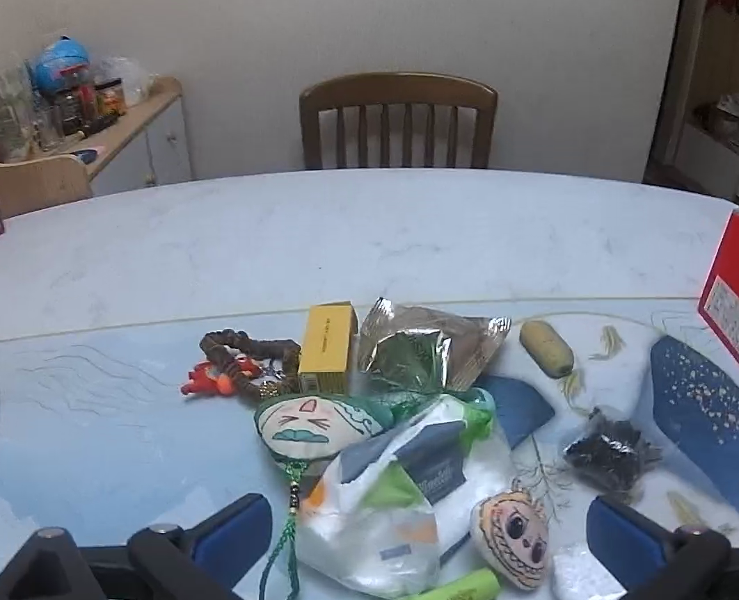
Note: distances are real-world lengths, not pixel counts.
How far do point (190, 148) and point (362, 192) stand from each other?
85.1 centimetres

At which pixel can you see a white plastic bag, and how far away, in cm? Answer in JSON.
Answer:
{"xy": [406, 510], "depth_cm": 22.6}

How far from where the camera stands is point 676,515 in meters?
0.250

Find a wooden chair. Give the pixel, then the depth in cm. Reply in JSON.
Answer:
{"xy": [399, 89], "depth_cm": 112.8}

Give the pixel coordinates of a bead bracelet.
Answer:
(250,357)

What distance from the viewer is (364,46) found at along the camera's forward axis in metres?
1.166

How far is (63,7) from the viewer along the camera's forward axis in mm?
986

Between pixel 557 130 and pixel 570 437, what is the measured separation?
48.14 inches

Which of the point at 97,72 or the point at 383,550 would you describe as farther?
the point at 97,72

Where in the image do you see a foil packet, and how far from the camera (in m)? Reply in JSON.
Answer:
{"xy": [431, 343], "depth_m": 0.322}

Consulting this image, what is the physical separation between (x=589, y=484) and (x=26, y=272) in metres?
0.607

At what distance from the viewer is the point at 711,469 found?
27.4 cm

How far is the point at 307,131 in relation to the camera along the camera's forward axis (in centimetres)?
113.8

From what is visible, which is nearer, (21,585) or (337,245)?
(21,585)

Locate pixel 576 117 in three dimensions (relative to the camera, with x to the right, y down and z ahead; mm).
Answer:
(550, -523, 1298)

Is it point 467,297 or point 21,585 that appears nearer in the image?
point 21,585

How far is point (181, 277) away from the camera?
0.476 meters

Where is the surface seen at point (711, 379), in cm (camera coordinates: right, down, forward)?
(27.1, 5.5, 34.6)

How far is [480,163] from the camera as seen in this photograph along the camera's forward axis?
1216mm

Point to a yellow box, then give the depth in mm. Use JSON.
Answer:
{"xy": [328, 347], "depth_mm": 337}

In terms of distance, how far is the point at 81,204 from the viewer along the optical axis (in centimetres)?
66.0

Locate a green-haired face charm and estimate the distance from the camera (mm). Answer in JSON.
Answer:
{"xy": [305, 427], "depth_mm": 265}

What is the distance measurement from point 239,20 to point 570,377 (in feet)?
3.763
